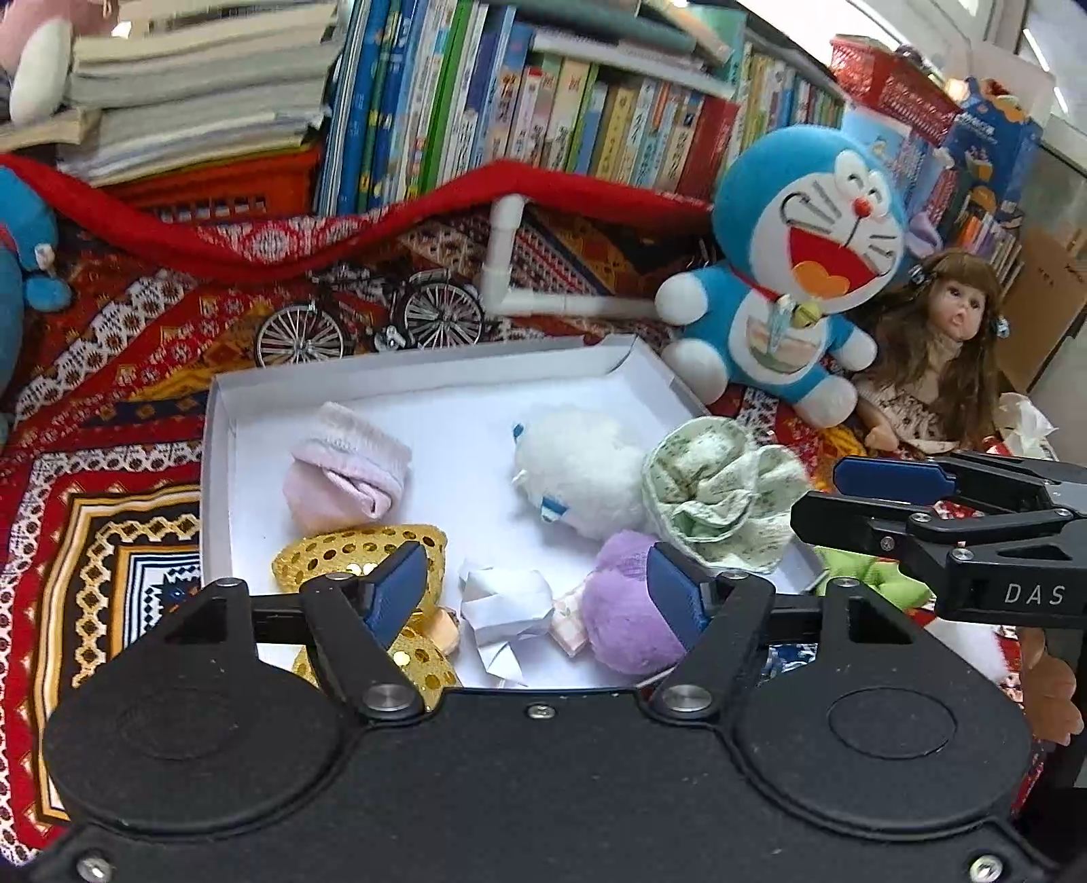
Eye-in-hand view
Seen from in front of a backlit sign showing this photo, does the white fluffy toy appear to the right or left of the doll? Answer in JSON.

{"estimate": "left"}

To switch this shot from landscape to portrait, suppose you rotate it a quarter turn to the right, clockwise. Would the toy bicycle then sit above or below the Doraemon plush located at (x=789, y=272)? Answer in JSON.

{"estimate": "above"}

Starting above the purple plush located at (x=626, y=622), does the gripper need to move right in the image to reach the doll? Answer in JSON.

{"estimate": "yes"}

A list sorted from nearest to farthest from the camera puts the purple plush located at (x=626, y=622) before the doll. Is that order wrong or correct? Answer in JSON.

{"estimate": "correct"}

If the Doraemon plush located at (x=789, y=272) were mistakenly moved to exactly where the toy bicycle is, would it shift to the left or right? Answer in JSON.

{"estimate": "left"}

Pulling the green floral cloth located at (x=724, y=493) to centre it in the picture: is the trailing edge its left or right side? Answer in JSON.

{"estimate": "right"}

